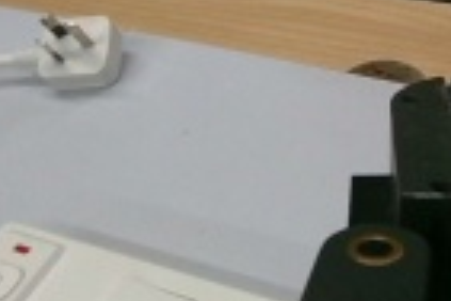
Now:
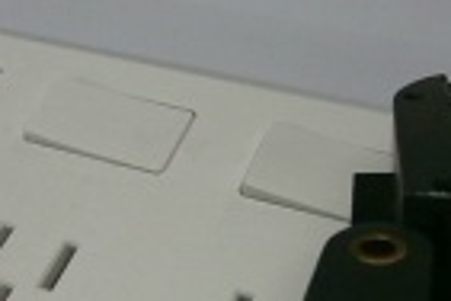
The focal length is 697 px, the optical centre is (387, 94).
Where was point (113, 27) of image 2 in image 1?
[247, 257]
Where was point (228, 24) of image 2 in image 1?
hidden
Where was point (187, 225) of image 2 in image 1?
out of view
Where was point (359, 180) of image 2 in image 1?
on the gripper
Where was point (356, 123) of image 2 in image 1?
out of view
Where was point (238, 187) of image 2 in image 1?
out of view
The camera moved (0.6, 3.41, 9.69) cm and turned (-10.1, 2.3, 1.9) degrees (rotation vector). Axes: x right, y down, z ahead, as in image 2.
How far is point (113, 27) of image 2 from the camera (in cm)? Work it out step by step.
Same point in image 1: (247, 257)
Lens distortion: small
Without the rotation = (247, 257) rotated by (10.1, -2.3, -1.9) degrees = (225, 137)
Disparity in x = 225 - 113 = 112 px
Pixels from centre = 225 - 387 = -162 px
Depth = (focal length × move right - pixels from centre × move ahead) / disparity = (697 × 0.6 - (-162) × 9.69) / 112 = (418.2 - (-1569.78)) / 112 = 1987.98 / 112 = 17.7 cm
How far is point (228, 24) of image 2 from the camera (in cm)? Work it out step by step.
Same point in image 1: hidden, so can't triangulate
Estimated depth ≈ 17.3 cm
